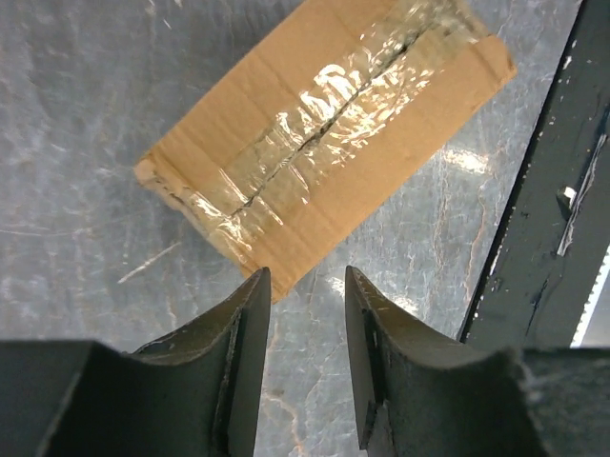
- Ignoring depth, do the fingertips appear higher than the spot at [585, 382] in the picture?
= yes
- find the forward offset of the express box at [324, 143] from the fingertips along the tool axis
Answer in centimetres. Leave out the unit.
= 9.0
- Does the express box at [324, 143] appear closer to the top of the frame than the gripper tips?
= yes
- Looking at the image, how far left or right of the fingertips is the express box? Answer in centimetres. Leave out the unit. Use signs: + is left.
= -1.0
